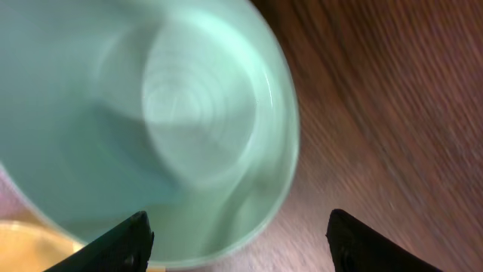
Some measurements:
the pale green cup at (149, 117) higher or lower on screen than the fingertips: higher
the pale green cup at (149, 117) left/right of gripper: left
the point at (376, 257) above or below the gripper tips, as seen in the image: below
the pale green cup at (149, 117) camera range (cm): 13.6
